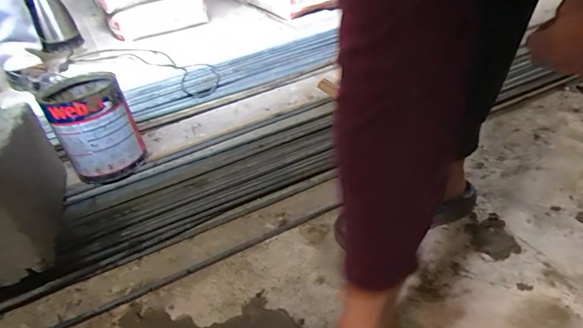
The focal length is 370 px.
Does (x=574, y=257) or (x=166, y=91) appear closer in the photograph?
(x=574, y=257)

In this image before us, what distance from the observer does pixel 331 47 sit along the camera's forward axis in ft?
4.034

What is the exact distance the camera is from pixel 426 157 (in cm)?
30.2

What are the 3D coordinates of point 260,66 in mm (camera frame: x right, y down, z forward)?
(-100, -321, 1209)

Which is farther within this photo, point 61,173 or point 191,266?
point 61,173

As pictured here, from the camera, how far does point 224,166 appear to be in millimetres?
820

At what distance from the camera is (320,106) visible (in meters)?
0.991

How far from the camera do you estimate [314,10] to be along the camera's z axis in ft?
5.134

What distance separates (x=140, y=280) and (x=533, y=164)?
80.8 cm

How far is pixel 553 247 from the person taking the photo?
634 mm

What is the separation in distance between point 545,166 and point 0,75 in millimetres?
1784

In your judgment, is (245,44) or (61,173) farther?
(245,44)

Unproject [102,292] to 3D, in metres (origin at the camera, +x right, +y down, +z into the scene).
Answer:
(-0.321, 0.217, 0.626)

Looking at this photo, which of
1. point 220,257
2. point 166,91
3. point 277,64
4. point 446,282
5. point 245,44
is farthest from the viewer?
point 245,44

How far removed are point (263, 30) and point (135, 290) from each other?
4.705ft

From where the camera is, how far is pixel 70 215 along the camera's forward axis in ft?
2.412

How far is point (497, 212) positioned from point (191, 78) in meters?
0.917

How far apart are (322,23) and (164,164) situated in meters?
1.068

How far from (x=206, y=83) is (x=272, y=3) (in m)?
0.591

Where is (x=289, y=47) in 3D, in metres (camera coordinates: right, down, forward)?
(-0.006, -0.410, 1.302)

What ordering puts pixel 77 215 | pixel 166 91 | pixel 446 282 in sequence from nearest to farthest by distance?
pixel 446 282, pixel 77 215, pixel 166 91

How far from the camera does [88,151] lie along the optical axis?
77.5 centimetres

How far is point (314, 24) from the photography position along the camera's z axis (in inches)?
62.48
